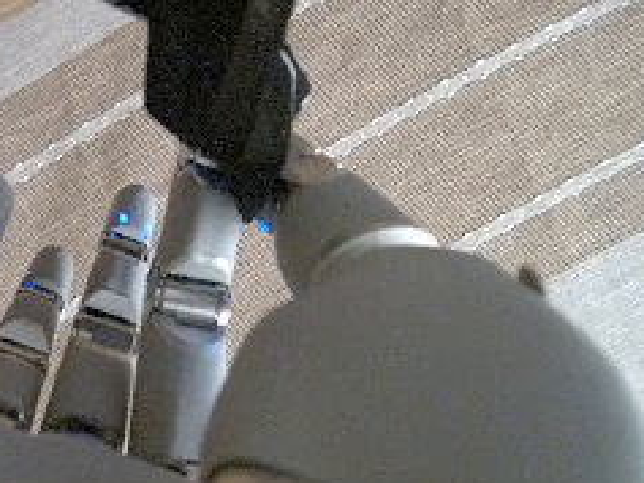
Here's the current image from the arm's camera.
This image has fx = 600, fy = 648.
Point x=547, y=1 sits 55.9 cm from the camera.
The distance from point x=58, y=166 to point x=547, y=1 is 40.6 cm.
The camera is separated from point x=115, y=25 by 46.9 cm.
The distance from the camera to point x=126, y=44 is 47.0 cm.
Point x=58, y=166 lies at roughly 44.8 cm from the camera.
